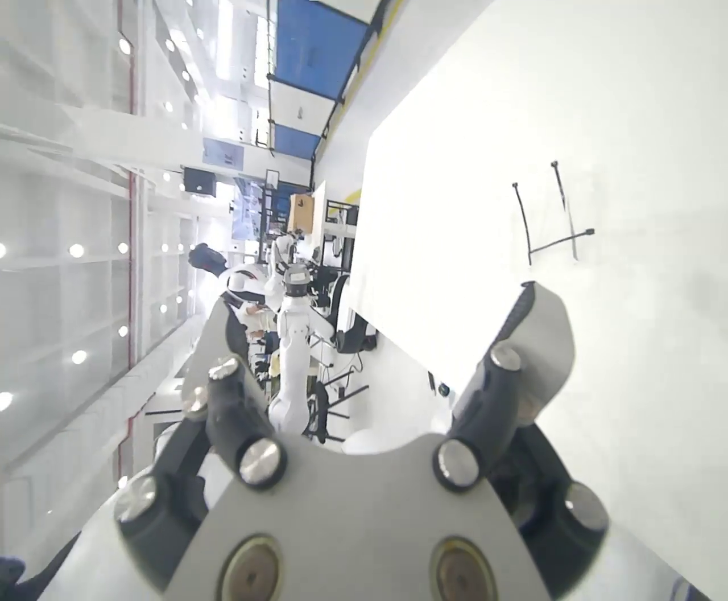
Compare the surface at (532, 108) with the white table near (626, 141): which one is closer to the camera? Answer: white table near (626, 141)
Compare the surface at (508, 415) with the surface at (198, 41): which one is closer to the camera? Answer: surface at (508, 415)
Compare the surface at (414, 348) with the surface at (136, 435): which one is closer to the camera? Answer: surface at (414, 348)
